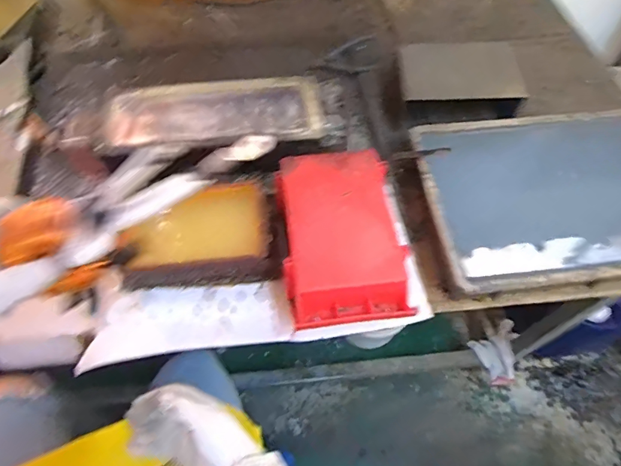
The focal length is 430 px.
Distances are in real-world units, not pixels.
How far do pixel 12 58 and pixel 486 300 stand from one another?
94.1 cm

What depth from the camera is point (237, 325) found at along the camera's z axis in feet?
1.94

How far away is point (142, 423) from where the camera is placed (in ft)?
1.62

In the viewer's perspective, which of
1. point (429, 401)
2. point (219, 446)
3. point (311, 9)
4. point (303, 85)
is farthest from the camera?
point (429, 401)

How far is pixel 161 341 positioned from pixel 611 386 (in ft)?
4.54

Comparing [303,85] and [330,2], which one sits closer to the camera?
[303,85]

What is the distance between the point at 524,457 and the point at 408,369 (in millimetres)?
461

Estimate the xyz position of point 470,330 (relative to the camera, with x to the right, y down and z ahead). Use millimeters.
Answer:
(531, 325, 1438)

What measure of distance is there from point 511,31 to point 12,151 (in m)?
1.04

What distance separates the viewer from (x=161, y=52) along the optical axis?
2.957 feet

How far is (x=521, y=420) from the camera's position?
1.31m

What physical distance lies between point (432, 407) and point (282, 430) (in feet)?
1.51

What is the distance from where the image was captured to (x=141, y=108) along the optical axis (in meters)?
0.70

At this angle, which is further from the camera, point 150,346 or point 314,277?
point 150,346

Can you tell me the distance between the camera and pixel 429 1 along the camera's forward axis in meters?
1.03

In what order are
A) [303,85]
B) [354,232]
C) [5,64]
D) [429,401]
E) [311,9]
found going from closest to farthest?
1. [354,232]
2. [303,85]
3. [5,64]
4. [311,9]
5. [429,401]

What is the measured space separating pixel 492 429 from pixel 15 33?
5.075 ft

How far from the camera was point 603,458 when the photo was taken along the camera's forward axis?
127.6cm

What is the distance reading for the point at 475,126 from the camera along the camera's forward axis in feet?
2.43

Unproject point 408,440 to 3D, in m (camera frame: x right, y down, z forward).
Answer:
(0.288, 0.612, 1.278)

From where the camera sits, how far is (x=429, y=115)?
0.78 m

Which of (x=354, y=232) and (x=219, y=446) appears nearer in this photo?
(x=219, y=446)

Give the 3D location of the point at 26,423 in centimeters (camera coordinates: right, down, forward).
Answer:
(-40.6, 27.2, 61.9)
